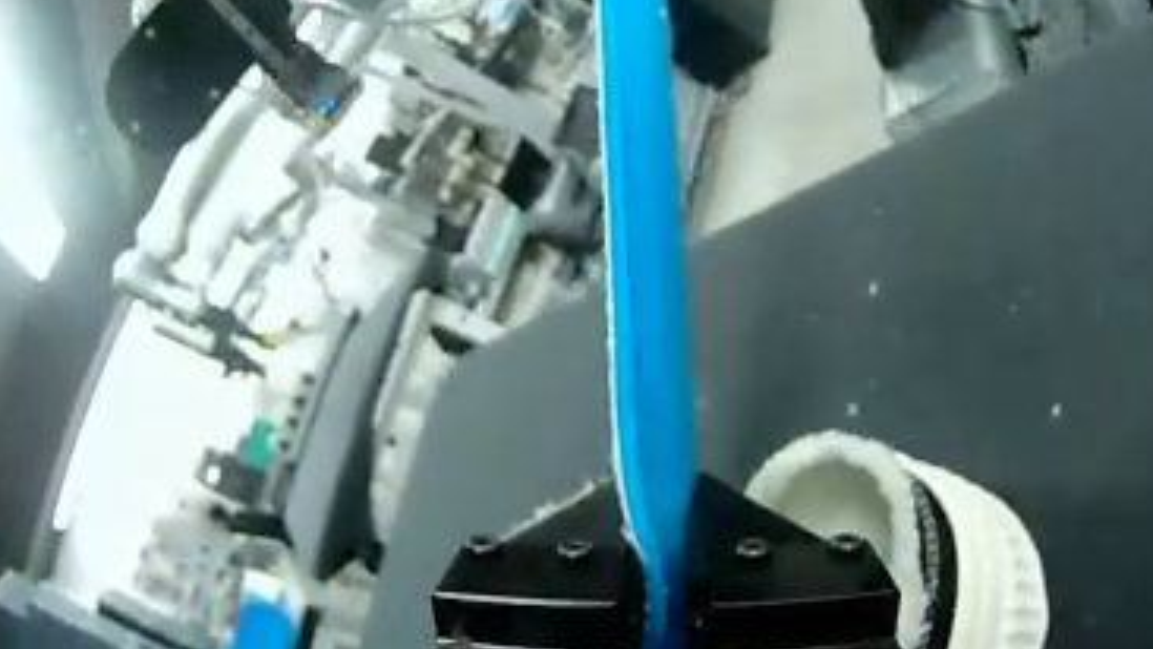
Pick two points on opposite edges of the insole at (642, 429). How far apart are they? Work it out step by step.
True size: about 1.1 cm
Endpoints: (611, 431), (693, 427)
Size in pixels = sqrt((693 - 611)^2 + (431 - 427)^2) = 82 px
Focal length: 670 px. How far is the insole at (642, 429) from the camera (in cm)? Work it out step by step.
Distance from the camera = focal length * true size / size in pixels = 670 * 1.1 / 82 = 9.0 cm
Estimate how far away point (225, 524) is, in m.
3.804
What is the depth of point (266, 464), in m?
3.612
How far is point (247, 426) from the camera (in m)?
3.714
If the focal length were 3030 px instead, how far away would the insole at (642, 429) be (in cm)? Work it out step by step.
Distance from the camera = focal length * true size / size in pixels = 3030 * 1.1 / 82 = 40.6 cm
